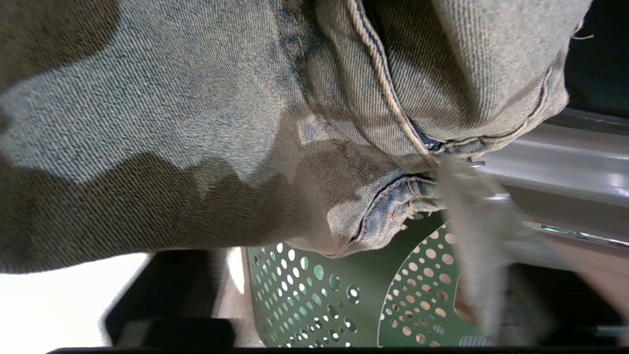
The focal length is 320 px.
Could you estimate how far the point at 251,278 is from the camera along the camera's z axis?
555 millimetres

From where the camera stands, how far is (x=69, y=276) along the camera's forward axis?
0.38 meters

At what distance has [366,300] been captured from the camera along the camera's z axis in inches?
13.87
